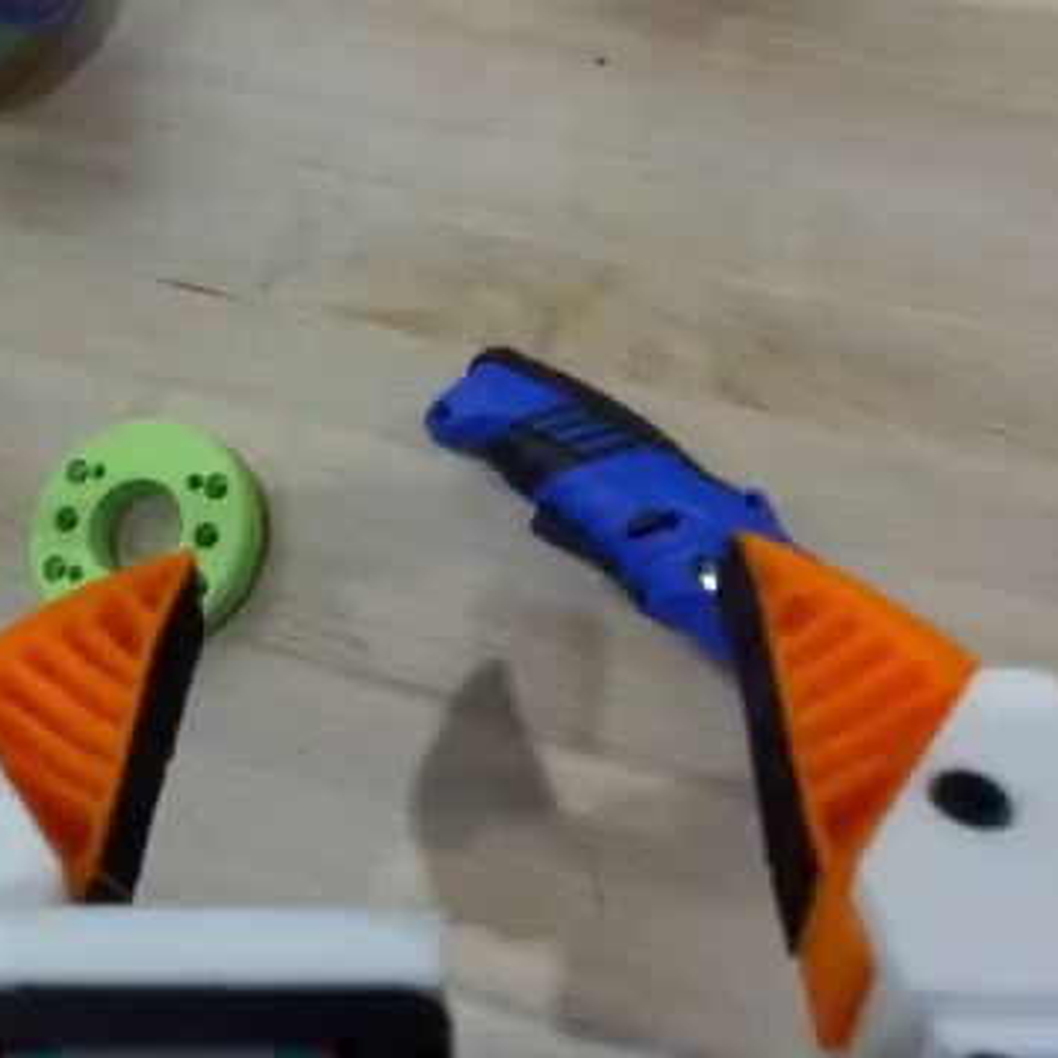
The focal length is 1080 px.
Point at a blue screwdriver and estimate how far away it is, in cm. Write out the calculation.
Location: (608, 505)
Endpoints: (565, 550), (649, 425)
Span in the image = sqrt((649 - 565)**2 + (550 - 425)**2) = 151 px
Physical span ~ 5.2 cm
Distance = focal length * physical span / span in the image = 1080 * 5.2 / 151 = 37.2 cm
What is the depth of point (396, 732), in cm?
39.5
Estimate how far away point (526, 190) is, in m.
0.44
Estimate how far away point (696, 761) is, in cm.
37.4
